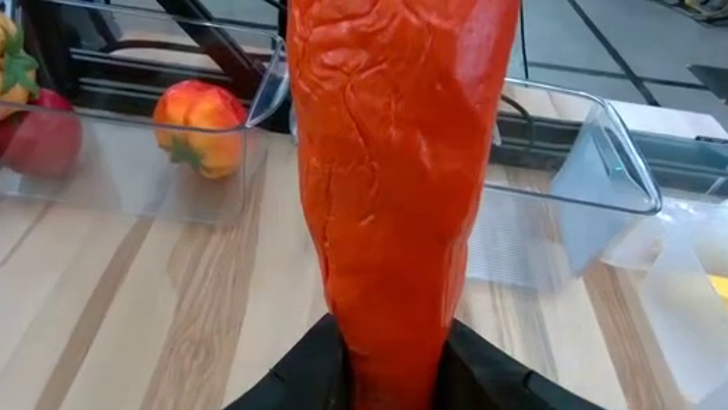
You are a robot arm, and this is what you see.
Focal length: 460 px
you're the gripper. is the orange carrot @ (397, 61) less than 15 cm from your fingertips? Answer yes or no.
yes
